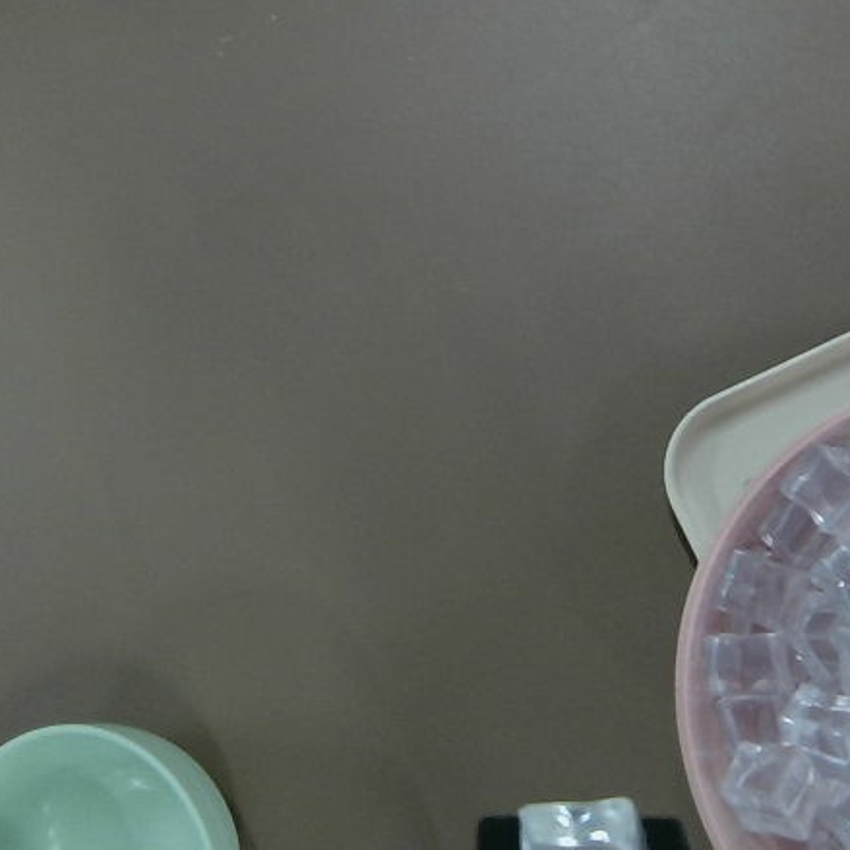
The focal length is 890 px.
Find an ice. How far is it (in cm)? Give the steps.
Position in the image: (769, 787)
Endpoints: (724, 779), (817, 797)
Size in the image = √((817 - 724)² + (797 - 779)²) = 95 px
Actual size ≈ 3.0 cm
Depth = focal length × actual size / size in the image = 890 × 3.0 / 95 = 28.1 cm
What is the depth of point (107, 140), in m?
0.465
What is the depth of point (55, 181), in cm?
46.9
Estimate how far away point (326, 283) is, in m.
0.429
